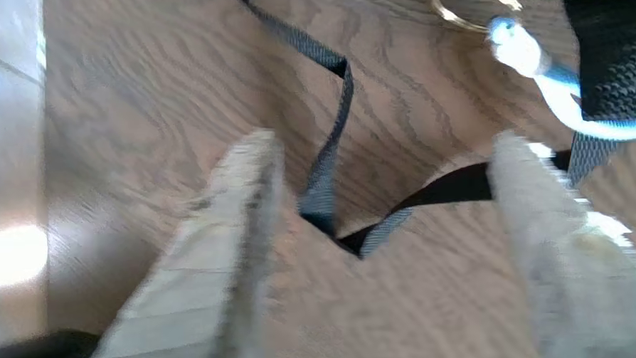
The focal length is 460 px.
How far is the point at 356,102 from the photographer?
1.022 feet

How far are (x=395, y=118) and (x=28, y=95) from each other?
551 millimetres

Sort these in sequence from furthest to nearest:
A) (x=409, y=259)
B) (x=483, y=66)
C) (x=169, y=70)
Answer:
(x=169, y=70) > (x=409, y=259) > (x=483, y=66)

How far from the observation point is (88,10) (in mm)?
503

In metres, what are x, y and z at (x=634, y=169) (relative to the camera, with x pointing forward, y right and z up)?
(0.217, 0.157, 0.005)

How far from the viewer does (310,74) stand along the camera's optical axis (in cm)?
33.2

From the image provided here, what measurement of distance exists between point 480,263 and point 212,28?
28.1 cm

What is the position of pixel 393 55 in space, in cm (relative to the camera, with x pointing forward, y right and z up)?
(28.8, 4.8, 7.8)

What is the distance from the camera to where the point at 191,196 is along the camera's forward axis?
44.6cm

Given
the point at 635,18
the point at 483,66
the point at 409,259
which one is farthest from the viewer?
the point at 409,259

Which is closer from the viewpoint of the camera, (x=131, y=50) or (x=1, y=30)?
(x=131, y=50)

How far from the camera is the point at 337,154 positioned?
1.078 feet

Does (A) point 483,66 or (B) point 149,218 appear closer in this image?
(A) point 483,66

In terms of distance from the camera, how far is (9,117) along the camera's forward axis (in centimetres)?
67.8

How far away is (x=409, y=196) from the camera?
0.298 m

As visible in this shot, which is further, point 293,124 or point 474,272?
point 293,124

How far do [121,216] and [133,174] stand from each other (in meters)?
0.062

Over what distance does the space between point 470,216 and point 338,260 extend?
11.2 cm

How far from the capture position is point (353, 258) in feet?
1.103

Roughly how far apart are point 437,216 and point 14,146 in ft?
2.136

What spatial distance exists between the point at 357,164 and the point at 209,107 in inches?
6.27

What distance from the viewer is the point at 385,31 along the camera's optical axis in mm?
288

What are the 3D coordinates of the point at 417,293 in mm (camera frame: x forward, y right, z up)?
(306, 67, -77)
